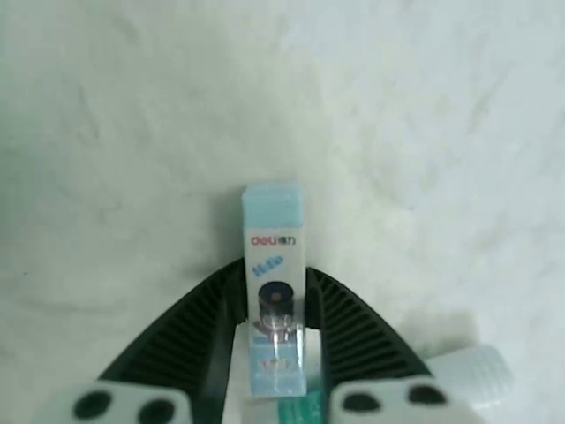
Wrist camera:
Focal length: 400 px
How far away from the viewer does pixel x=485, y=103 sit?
11.5 centimetres
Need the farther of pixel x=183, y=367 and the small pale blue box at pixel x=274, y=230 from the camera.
the small pale blue box at pixel x=274, y=230
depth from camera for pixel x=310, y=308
11.6 centimetres
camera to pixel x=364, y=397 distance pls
7.3 centimetres
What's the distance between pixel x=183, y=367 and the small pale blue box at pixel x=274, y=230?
4.1 centimetres
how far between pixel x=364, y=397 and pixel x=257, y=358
5.2 centimetres
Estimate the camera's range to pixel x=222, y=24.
10.9 centimetres
